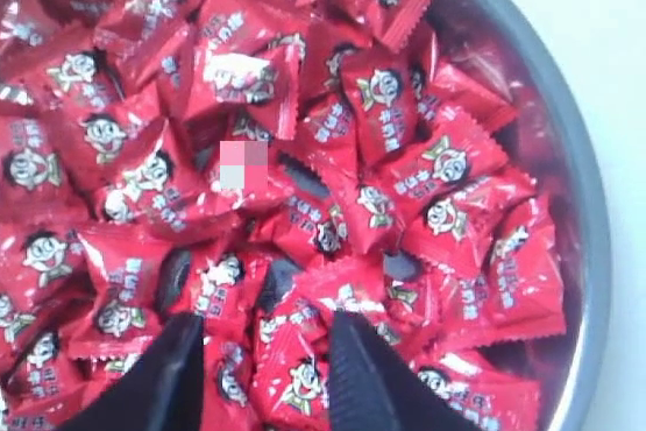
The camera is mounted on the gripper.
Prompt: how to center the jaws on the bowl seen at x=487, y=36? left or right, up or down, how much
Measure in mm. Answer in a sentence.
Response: It needs 71 mm right and 56 mm up.

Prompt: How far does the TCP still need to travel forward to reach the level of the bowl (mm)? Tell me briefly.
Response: 90 mm forward.

